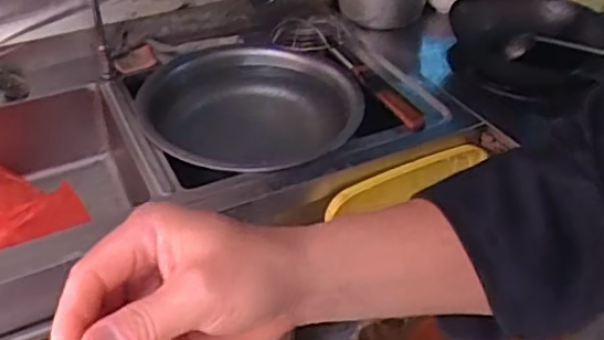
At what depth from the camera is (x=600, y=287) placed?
16.08 inches

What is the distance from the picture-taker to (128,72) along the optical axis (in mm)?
1320

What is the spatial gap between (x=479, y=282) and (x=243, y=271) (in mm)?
160

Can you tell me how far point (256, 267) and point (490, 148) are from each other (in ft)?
3.24

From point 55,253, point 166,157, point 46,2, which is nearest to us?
point 55,253

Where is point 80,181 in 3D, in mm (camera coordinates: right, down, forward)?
(-490, 25, 1372)

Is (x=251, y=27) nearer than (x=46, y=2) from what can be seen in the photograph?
No

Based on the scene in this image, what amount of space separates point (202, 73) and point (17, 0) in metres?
0.42

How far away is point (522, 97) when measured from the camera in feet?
4.29

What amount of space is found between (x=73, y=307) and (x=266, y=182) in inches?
30.15

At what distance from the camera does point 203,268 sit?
317 mm

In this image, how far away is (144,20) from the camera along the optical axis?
135.4cm

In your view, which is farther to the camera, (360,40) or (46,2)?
(360,40)

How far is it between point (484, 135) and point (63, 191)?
78.4 centimetres

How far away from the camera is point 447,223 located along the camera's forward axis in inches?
15.66

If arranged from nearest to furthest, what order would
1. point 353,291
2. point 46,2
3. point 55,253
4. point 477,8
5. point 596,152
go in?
1. point 353,291
2. point 596,152
3. point 55,253
4. point 46,2
5. point 477,8

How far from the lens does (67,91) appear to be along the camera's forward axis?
1264 millimetres

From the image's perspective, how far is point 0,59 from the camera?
4.063 feet

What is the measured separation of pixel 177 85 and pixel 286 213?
427 mm

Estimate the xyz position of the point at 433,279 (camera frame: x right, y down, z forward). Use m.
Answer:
(0.077, 0.064, 0.394)

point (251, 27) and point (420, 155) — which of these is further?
point (251, 27)

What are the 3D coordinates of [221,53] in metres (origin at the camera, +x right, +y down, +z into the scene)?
(-0.186, -0.269, 1.429)

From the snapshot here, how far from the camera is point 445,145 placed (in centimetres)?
121.0
